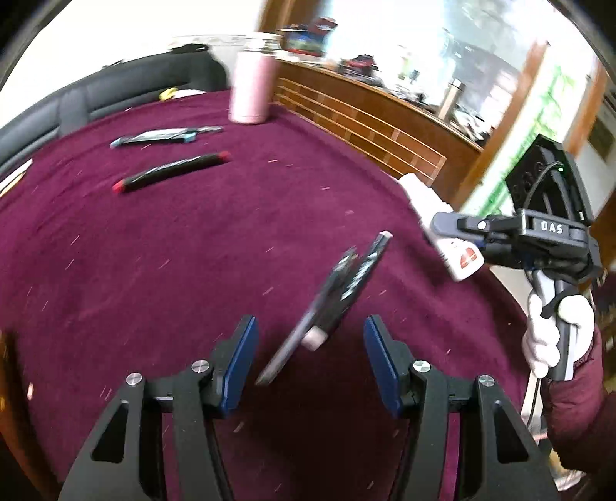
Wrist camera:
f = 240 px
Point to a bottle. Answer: column 427, row 200
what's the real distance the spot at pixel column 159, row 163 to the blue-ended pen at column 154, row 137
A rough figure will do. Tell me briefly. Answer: 8 cm or so.
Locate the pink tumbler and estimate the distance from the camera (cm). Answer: column 252, row 89, 31 cm
